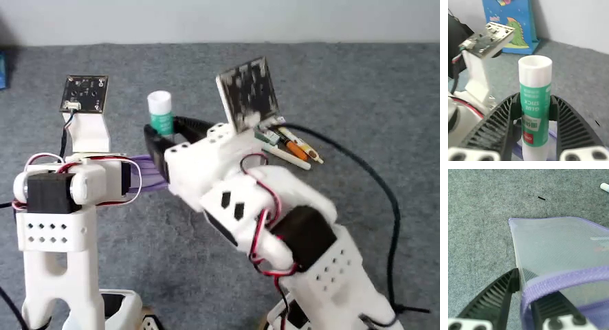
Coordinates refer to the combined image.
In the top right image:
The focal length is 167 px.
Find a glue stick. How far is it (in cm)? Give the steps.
Position in the image: (534, 101)
Endpoints: (521, 108), (549, 108)
Apparent size = 549 - 521 = 28 px
True size ≈ 2.0 cm
Depth = focal length * true size / apparent size = 167 * 2.0 / 28 = 11.9 cm
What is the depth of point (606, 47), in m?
0.519
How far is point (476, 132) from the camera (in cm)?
8.4
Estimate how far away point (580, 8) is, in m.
0.496
